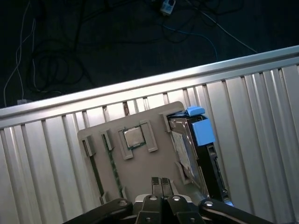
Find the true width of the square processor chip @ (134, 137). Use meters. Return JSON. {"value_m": 0.032}
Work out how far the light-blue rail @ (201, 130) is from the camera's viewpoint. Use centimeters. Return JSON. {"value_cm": 20.0}
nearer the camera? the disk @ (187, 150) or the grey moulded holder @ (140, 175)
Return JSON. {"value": "disk"}
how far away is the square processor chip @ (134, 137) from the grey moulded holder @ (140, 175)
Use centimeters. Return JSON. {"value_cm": 7.4}
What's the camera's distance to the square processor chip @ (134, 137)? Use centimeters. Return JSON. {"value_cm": 34.0}
